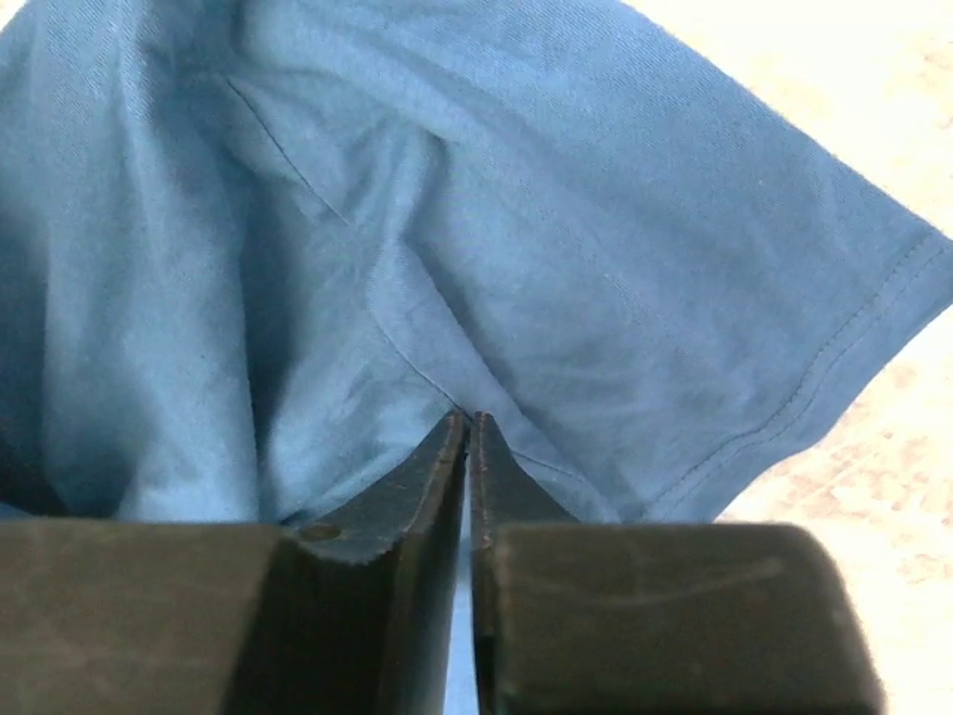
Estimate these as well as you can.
Input: How far would the fingers have to move in a straight line to touch the garment at (303, 227)?
Output: approx. 6.5 centimeters
